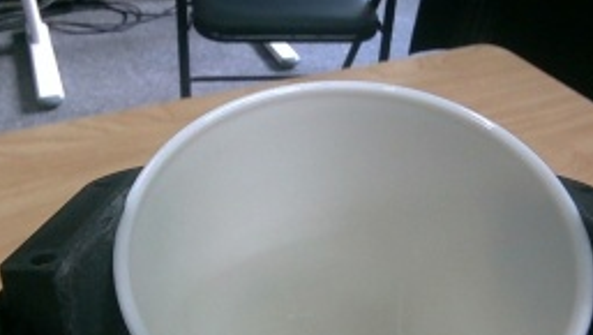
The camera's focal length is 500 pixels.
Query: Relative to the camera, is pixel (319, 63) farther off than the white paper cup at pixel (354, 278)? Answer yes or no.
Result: Yes
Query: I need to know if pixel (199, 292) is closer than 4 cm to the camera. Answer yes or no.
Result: No
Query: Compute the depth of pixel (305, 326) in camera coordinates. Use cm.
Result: 13.4
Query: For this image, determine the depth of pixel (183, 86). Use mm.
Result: 1065
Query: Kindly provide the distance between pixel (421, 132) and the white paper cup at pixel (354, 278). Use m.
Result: 0.045
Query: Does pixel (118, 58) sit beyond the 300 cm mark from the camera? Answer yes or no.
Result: No
